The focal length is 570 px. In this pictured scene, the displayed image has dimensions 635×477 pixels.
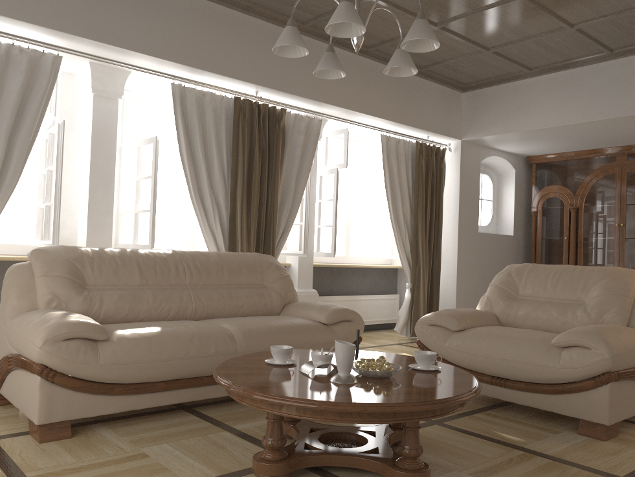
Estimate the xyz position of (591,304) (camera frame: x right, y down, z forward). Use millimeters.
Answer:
(1700, 411, 3559)

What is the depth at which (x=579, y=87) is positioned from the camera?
5.70m

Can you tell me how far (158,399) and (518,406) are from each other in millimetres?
2182

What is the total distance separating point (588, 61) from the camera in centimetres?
558

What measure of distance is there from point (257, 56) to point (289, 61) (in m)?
0.34

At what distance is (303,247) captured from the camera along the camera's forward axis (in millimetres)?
5619

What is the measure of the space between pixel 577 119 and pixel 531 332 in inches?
121

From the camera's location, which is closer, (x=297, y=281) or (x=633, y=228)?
(x=297, y=281)

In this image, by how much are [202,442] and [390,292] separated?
15.8 feet

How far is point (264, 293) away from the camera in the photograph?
4.05 metres

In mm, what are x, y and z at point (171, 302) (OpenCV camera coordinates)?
(-904, 400, 3558)

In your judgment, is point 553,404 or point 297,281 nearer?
point 553,404

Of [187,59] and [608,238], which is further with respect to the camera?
[608,238]

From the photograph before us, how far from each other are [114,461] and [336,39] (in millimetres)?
4106

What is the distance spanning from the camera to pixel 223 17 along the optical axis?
4595 mm

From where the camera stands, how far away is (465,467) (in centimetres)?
250

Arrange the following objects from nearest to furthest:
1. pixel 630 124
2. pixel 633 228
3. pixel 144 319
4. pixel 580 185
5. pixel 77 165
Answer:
pixel 144 319 → pixel 77 165 → pixel 630 124 → pixel 633 228 → pixel 580 185

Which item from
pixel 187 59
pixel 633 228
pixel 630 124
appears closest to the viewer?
pixel 187 59

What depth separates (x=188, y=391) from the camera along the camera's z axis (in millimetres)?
3095

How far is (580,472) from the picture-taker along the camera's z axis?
2506 millimetres

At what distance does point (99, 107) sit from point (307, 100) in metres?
1.79

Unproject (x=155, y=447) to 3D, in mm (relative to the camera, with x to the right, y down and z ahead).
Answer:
(-738, 948, 2603)

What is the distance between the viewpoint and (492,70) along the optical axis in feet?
19.8
